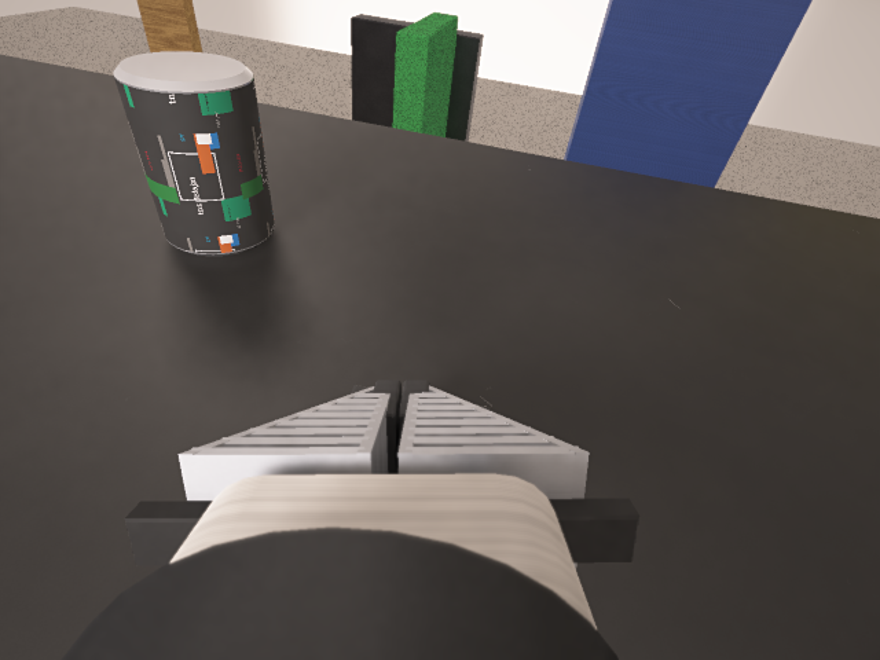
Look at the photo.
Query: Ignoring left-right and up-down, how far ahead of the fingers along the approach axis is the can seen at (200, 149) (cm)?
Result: 16.4
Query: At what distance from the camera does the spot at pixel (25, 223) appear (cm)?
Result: 32.5
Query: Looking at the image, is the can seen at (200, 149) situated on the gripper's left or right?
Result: left
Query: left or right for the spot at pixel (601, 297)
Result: right
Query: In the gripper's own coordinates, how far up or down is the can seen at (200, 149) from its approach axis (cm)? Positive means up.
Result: +8.3
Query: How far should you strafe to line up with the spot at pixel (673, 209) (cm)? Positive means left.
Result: -24.4
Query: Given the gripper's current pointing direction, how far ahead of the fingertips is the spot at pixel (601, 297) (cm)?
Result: 19.8
